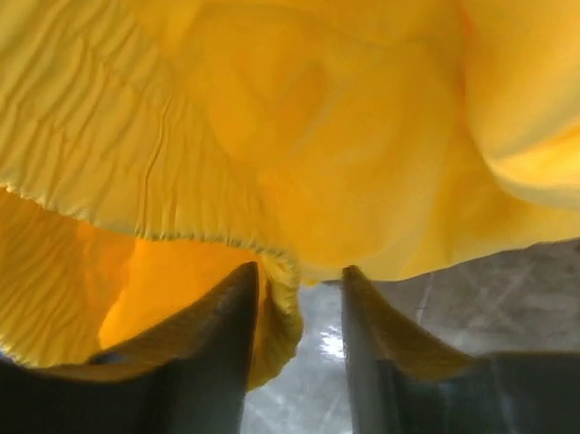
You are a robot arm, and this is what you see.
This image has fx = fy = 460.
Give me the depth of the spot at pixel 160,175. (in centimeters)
9.8 centimeters
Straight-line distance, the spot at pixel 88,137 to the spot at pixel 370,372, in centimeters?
6.6 centimeters
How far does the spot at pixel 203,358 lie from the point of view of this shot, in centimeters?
8.3 centimeters
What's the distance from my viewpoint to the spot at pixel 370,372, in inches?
3.0 inches
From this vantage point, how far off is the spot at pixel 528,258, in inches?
9.8 inches
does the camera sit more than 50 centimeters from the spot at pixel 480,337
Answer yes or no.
no
